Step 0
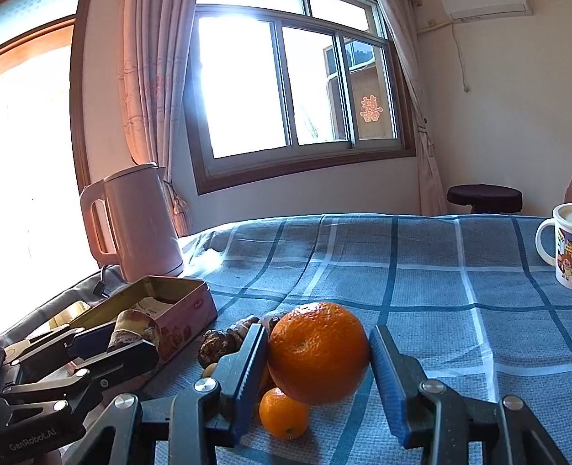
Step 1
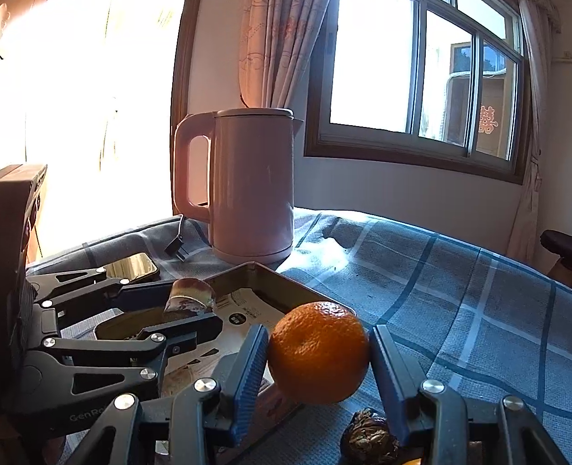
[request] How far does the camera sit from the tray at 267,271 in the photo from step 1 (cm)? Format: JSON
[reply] {"value_cm": 31.0}
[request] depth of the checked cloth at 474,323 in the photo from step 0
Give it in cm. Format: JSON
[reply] {"value_cm": 22.1}
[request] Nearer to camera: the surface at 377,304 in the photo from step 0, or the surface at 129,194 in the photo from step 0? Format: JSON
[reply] {"value": "surface at 377,304 in the photo from step 0"}
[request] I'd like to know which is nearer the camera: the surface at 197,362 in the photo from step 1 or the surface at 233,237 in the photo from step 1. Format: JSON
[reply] {"value": "surface at 197,362 in the photo from step 1"}
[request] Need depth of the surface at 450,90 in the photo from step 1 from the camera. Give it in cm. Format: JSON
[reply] {"value_cm": 133.2}
